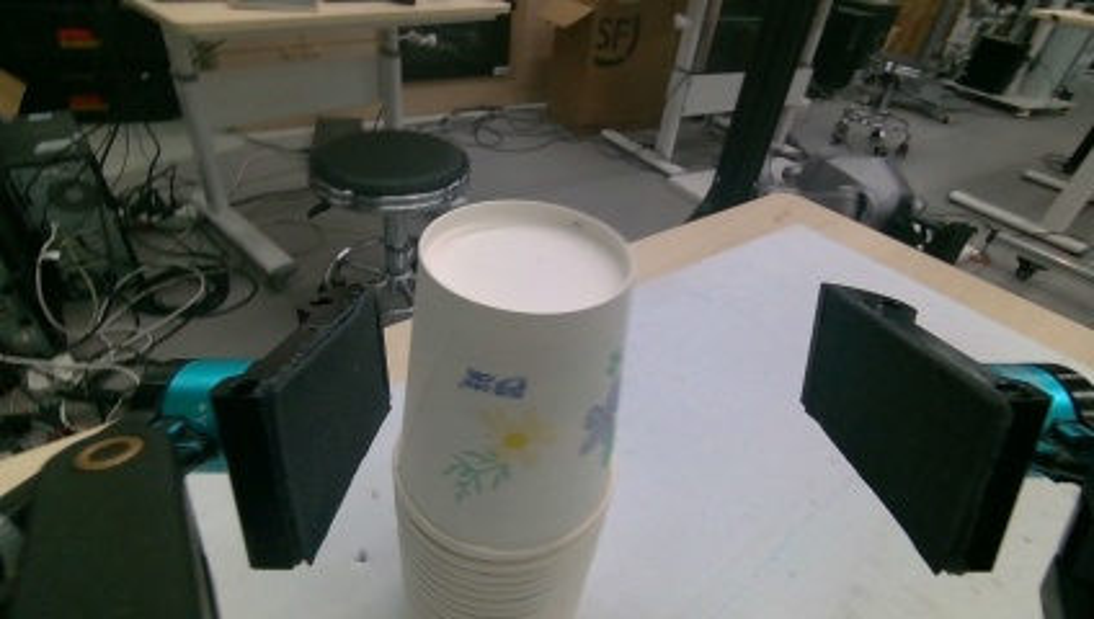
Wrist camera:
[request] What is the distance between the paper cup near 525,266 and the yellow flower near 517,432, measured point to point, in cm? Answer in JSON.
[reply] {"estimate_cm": 4.0}
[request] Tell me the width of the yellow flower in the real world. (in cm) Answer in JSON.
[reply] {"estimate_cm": 1.6}
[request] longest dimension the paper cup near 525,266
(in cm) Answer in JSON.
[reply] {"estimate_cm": 9.7}
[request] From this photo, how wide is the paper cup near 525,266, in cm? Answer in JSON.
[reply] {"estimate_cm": 5.2}
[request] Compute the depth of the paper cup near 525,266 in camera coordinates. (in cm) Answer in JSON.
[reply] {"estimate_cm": 13.6}
